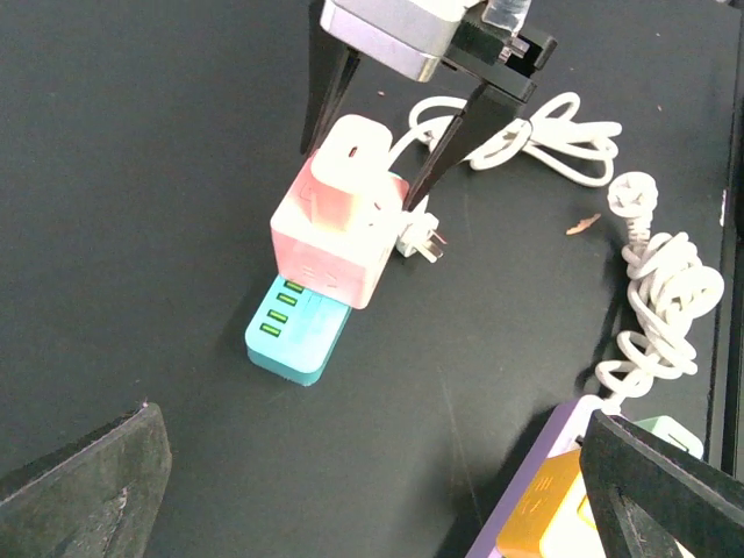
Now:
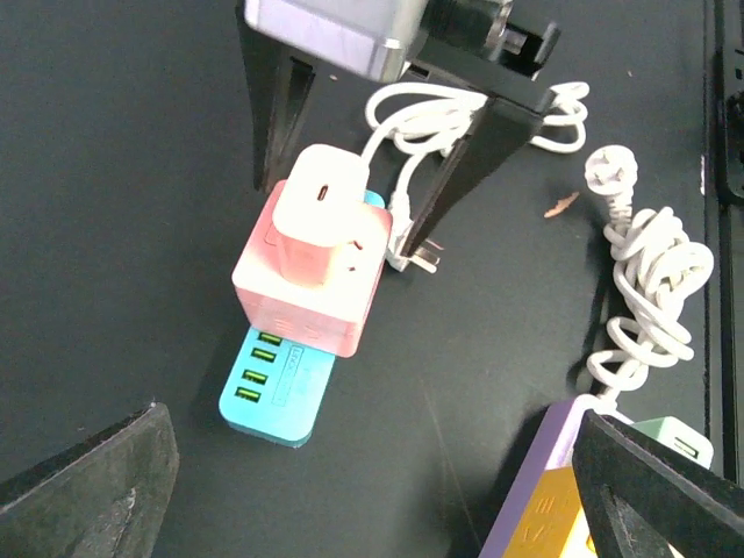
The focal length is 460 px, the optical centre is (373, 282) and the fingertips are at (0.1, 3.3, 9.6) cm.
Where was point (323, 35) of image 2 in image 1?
[379, 44]
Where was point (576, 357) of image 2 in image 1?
[585, 364]
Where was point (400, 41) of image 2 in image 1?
[435, 54]
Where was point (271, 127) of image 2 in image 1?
[324, 104]
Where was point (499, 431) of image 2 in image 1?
[507, 424]
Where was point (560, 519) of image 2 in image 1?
[556, 492]
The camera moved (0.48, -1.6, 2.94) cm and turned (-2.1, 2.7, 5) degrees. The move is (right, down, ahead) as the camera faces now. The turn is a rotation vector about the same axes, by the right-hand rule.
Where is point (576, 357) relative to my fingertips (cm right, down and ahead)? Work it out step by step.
Match in image 1: (585, 364)
Lens distortion: small
Corrected for the turn = (585, 364) rotated by (2.1, -2.7, -5) degrees = (564, 328)
Shift in y = 328 − 357 = -29 px
Pixels from centre = 328 − 282 = 46 px
Depth = (focal length × move down − pixels from centre × move ahead) ÷ shift = (460 × (-1.6) − 46 × 2.94) ÷ (-29) = (-736 − 135.24) ÷ (-29) = -871.24 ÷ (-29) = 30.0 cm
Right of the camera ≈ 13.4 cm
Down from the camera ≈ 4.9 cm
From the fingertips = (right, down, depth) − fingertips = (13.4, 4.9, 30.0) − (0.1, 3.3, 9.6) = (13.3, 1.6, 20.4) cm
Would closing now pinch that exact spot? no
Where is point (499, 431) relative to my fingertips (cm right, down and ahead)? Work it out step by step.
Match in image 1: (507, 424)
Lens distortion: small
Corrected for the turn = (507, 424) rotated by (2.1, -2.7, -5) degrees = (493, 393)
Shift in y = 393 − 431 = -38 px
Pixels from centre = 393 − 282 = 111 px
Depth = (focal length × move down − pixels from centre × move ahead) ÷ shift = (460 × (-1.6) − 111 × 2.94) ÷ (-38) = (-736 − 326.34) ÷ (-38) = -1062.34 ÷ (-38) = 28.0 cm
Right of the camera = (x − centre x) × depth ÷ focal length = (499 − 373) × 28.0 ÷ 460 = 7.7 cm
Down from the camera = (y − centre y) × depth ÷ focal length = (431 − 282) × 28.0 ÷ 460 = 9.1 cm
From the fingertips = (right, down, depth) − fingertips = (7.7, 9.1, 28.0) − (0.1, 3.3, 9.6) = (7.6, 5.8, 18.4) cm
Would closing now pinch that exact spot? no
